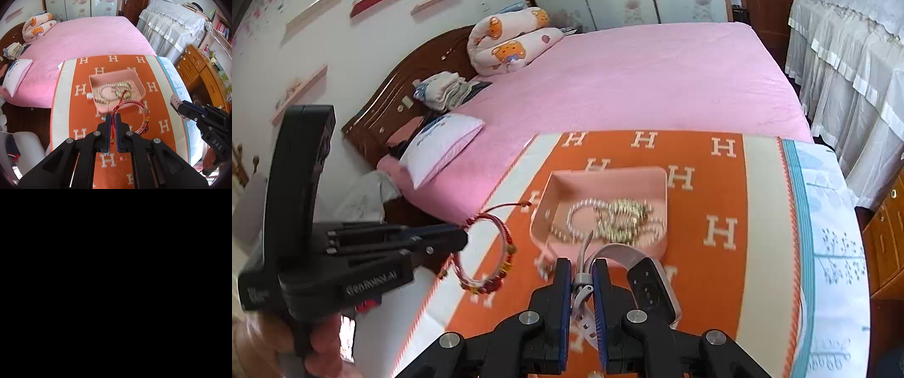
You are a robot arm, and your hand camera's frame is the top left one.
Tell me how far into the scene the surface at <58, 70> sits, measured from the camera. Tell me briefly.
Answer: Somewhere near 21.5 inches.
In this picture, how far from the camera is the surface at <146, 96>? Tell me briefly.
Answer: 13.4 inches from the camera.
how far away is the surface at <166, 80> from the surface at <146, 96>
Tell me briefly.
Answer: Around 6.5 inches.
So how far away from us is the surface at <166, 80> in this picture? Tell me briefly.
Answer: 15.6 inches, roughly.
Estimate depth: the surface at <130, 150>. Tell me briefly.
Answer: Looks like 2.6 inches.
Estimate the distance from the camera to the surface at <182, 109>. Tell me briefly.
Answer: It's 4.5 inches away.
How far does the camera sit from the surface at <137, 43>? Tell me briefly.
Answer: The surface at <137, 43> sits about 30.8 inches away.
